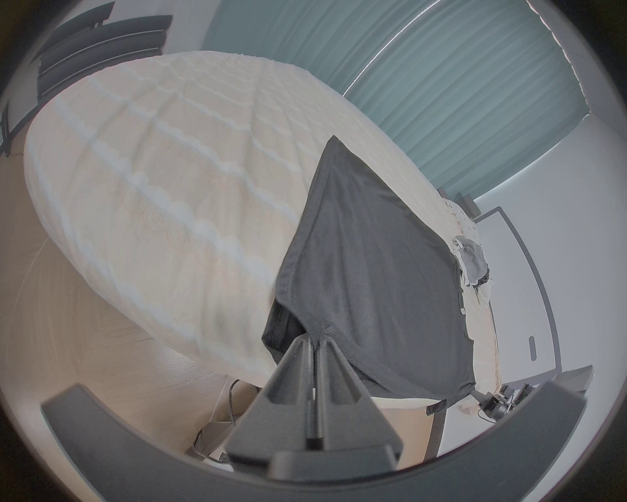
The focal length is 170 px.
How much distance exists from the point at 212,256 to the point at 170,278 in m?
0.036

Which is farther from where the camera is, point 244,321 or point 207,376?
point 207,376

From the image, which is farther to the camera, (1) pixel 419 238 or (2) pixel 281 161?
(1) pixel 419 238

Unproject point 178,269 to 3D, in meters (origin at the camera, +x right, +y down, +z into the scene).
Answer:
(-0.100, 0.014, 0.105)

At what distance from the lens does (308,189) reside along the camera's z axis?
22.2 centimetres

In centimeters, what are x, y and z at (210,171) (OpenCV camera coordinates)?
(-10.6, -8.2, 14.7)

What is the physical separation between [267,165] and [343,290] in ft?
0.580

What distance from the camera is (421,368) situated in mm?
202

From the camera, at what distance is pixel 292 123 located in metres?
0.287

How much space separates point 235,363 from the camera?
0.363 ft

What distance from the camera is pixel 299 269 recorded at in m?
0.156

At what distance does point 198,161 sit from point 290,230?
125 millimetres

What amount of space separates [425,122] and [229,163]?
1772mm

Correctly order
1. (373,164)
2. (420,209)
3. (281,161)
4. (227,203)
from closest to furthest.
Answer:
(227,203) → (281,161) → (373,164) → (420,209)

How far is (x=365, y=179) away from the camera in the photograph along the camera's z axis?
12.90 inches

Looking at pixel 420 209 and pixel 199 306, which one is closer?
pixel 199 306

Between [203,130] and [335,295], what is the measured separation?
0.827 feet

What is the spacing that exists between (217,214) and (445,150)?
6.517 feet

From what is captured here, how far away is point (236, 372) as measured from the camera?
0.113 metres

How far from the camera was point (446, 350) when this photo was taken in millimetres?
266

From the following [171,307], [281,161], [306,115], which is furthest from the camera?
[306,115]

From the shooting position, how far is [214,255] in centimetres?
12.3

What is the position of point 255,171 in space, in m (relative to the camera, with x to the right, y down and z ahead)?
(-0.068, -0.095, 0.184)
